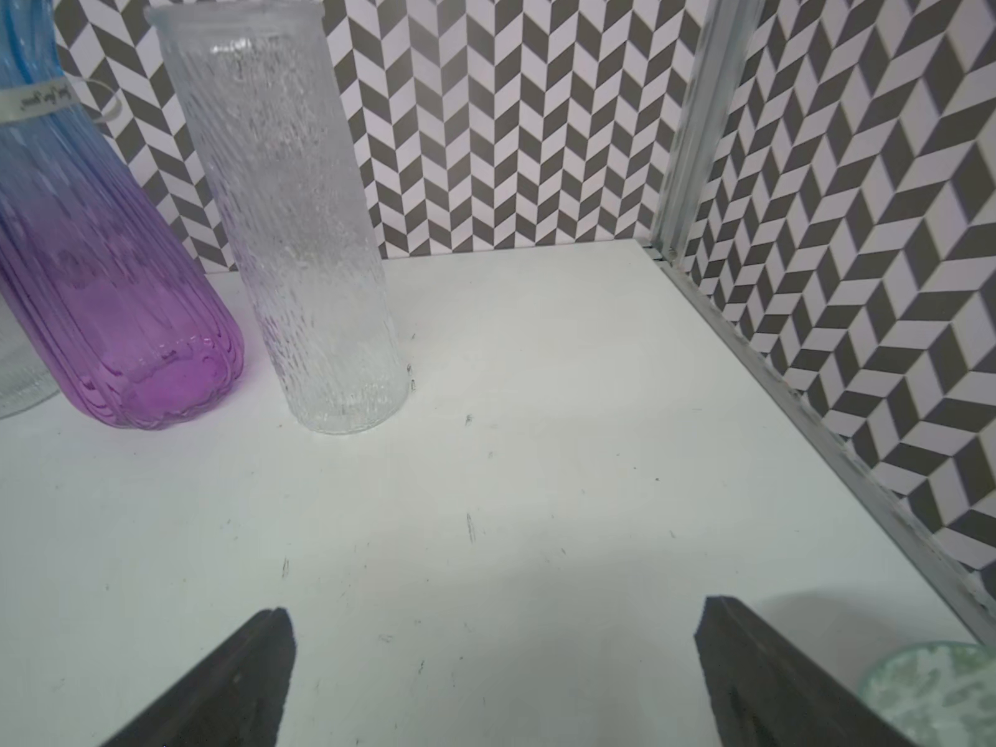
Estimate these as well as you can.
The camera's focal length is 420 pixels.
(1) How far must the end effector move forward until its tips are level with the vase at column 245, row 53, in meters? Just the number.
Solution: 0.133
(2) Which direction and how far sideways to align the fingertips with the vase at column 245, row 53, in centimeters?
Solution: 8.3 to the left
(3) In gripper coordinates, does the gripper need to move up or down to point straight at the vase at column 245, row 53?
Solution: up
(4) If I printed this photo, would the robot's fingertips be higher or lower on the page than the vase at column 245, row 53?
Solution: lower
